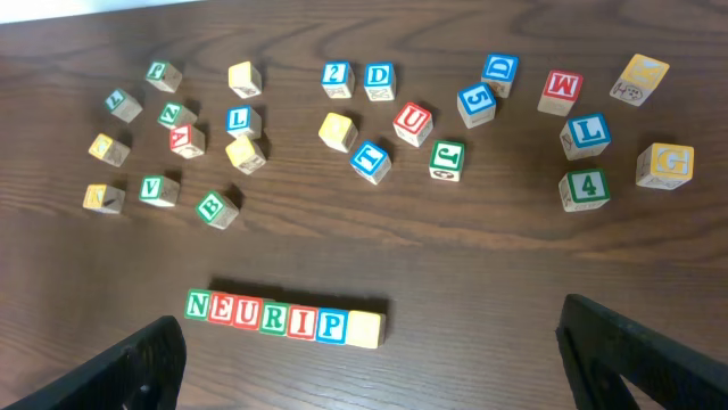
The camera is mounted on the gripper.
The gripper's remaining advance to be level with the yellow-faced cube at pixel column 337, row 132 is 0.328 m.
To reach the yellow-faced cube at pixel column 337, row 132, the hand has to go left.
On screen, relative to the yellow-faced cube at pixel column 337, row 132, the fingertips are lower.
